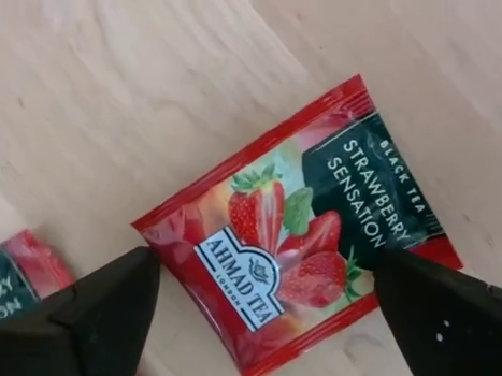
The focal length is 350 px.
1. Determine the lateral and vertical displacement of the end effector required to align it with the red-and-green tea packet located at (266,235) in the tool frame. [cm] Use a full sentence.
For a straight-on approach to the red-and-green tea packet located at (266,235), shift the end effector 0.3 centimeters to the left and 1.9 centimeters up.
